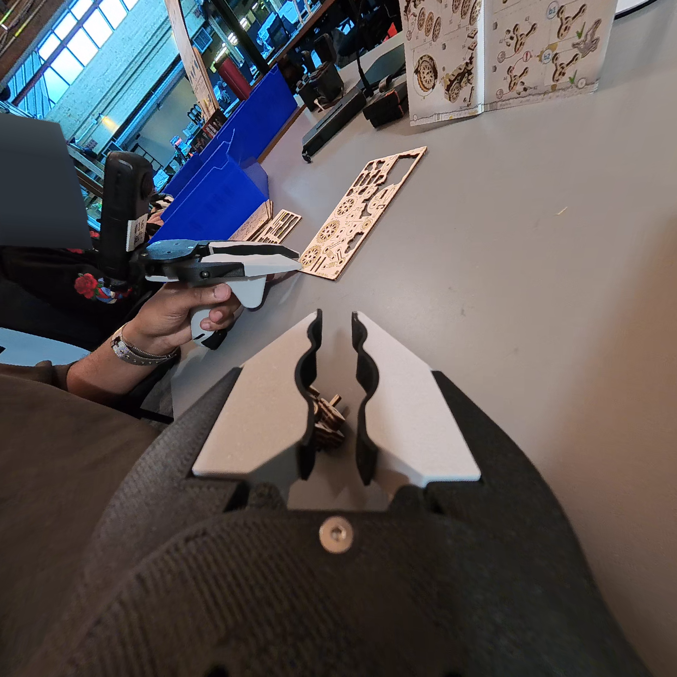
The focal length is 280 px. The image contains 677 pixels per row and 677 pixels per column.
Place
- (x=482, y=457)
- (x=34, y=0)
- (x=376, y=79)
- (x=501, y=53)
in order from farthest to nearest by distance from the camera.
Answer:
(x=34, y=0) → (x=376, y=79) → (x=501, y=53) → (x=482, y=457)

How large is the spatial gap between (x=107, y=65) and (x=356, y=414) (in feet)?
24.70

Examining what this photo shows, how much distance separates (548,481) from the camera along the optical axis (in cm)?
11.1

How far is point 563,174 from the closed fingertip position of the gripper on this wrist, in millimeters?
165

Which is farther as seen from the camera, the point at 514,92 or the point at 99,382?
the point at 99,382

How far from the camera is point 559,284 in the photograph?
14.4 centimetres

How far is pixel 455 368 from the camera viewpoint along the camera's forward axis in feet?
0.51

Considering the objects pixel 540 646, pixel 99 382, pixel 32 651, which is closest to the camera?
pixel 540 646

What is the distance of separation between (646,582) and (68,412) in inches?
17.49

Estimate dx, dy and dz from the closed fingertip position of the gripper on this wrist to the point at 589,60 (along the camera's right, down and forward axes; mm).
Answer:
(165, -168, 34)

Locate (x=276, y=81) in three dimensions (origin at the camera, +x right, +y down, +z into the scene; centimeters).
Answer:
(-17.1, -71.5, 78.9)

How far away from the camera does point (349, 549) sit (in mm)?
49

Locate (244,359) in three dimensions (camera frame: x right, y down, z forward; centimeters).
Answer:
(-10.1, 2.3, 30.4)

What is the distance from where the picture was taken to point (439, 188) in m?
0.24

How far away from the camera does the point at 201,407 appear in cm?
7.9

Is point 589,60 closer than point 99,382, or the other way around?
point 589,60

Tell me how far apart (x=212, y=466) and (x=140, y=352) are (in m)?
0.34

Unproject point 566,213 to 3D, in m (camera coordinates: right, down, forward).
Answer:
(0.130, -0.071, 0.161)

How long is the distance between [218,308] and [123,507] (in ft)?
0.92

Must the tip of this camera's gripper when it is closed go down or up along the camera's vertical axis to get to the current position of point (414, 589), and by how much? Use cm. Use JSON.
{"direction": "down", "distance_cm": 5.3}

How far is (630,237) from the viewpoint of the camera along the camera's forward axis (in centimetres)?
13.5

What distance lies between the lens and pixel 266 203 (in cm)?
52.5

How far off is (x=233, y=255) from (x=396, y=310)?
0.613 ft

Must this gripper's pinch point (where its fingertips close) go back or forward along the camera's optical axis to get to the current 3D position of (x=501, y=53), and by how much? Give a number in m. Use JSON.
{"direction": "forward", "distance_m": 0.071}

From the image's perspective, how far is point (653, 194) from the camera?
0.454ft

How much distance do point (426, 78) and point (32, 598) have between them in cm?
52.4

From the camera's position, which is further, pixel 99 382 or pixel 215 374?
pixel 99 382
